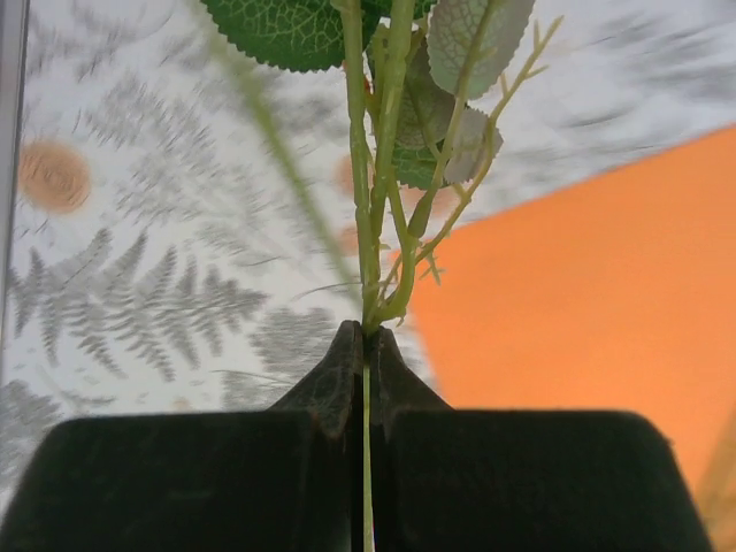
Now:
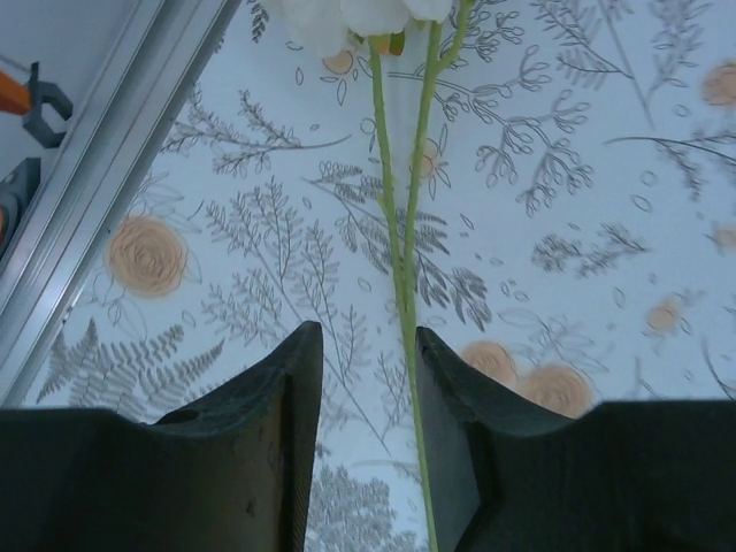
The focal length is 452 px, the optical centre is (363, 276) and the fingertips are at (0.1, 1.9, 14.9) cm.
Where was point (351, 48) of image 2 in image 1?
out of view
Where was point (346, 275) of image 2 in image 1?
[219, 134]
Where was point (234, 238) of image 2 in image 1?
[116, 135]
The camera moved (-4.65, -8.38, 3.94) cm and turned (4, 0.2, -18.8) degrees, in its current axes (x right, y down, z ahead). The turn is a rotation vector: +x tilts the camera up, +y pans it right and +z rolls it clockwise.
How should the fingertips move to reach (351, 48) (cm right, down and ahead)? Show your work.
Match in image 1: out of view, so can't triangulate
Depth by eye ≈ 19.3 cm
Right of the camera = (x − centre x) × depth ÷ focal length = (351 − 363) × 19.3 ÷ 452 = -0.5 cm
Down from the camera = (y − centre y) × depth ÷ focal length = (48 − 276) × 19.3 ÷ 452 = -9.7 cm
Offset = (right, down, depth) − fingertips = (-0.5, -9.7, 19.3) − (0.1, 1.9, 14.9) = (-0.6, -11.6, 4.4) cm
Between the fingers? no
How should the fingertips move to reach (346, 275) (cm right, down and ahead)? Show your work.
Match in image 1: (219, 134)
Lens distortion: small
Without the rotation = (219, 134) rotated by (-4, -0.2, 18.8) degrees = (268, 129)
Parallax in y = 129 − 275 = -146 px
Pixels from centre = 129 − 276 = -147 px
Depth = (focal length × move down − pixels from centre × move ahead) ÷ parallax = (452 × (-8.38) − (-147) × 3.94) ÷ (-146) = (-3787.76 − (-579.18)) ÷ (-146) = -3208.58 ÷ (-146) = 22.0 cm
Right of the camera = (x − centre x) × depth ÷ focal length = (346 − 363) × 22.0 ÷ 452 = -0.8 cm
Down from the camera = (y − centre y) × depth ÷ focal length = (275 − 276) × 22.0 ÷ 452 = 0.0 cm
Offset = (right, down, depth) − fingertips = (-0.8, 0.0, 22.0) − (0.1, 1.9, 14.9) = (-0.9, -1.9, 7.1) cm
Between the fingers? no
